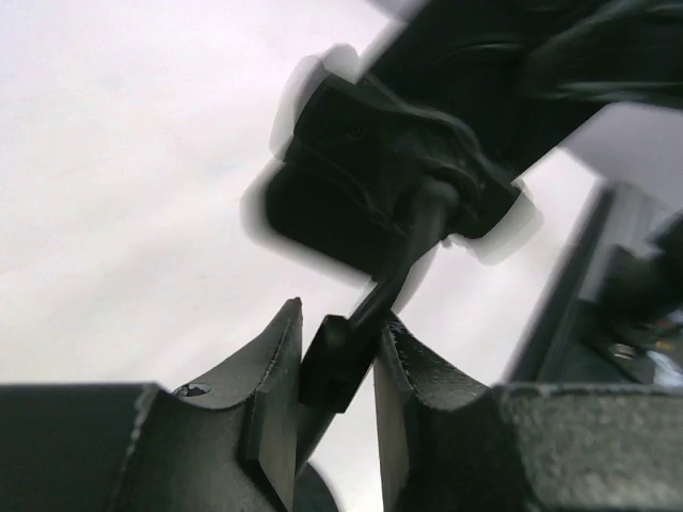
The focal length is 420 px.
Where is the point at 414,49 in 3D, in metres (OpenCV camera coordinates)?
(0.020, -0.062, 0.120)

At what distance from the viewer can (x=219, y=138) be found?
370 millimetres

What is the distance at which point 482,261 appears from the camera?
0.41 metres

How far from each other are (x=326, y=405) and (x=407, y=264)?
48 mm

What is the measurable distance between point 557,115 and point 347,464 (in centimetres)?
22.6

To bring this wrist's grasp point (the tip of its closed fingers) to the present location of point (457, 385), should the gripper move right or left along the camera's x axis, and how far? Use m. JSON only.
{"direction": "right", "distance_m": 0.022}

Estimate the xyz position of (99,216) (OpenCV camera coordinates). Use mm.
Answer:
(-171, -33, 290)

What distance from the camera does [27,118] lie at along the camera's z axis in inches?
12.27

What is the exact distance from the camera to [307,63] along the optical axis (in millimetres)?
482

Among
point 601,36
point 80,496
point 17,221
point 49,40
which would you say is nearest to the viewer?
point 80,496

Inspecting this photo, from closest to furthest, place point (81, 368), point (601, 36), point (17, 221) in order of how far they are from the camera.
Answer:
1. point (601, 36)
2. point (81, 368)
3. point (17, 221)

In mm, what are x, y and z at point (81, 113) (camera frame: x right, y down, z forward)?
(-210, -120, 332)

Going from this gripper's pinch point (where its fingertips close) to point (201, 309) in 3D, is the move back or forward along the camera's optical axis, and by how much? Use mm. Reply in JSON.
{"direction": "forward", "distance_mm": 131}

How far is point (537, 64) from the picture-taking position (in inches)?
4.68

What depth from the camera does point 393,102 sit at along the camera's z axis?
0.12 meters

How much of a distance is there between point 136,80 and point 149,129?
62mm

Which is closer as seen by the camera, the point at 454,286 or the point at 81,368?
the point at 81,368

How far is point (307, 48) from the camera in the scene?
500 mm

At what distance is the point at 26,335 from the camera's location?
0.773ft

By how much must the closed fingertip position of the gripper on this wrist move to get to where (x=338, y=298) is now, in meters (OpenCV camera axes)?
(-0.002, 0.010, 0.175)

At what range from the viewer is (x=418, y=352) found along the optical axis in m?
0.10

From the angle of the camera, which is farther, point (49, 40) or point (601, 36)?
point (49, 40)

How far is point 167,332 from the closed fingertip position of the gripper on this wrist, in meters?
0.16

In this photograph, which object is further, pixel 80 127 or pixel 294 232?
pixel 80 127

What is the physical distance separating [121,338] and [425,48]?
0.23 m

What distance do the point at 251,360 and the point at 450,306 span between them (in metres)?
0.29
